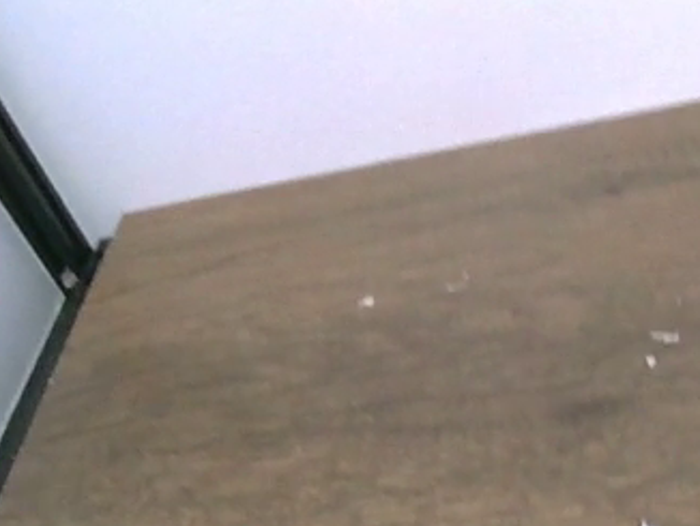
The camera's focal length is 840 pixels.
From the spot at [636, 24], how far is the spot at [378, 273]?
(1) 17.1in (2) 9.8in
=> 2
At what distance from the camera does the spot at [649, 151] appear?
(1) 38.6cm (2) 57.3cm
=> 2
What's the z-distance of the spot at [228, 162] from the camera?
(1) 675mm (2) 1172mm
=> 1
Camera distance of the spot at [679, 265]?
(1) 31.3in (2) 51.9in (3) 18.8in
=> 3
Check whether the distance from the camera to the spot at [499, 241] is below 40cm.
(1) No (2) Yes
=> 1
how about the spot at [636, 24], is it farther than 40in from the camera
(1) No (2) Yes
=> 1
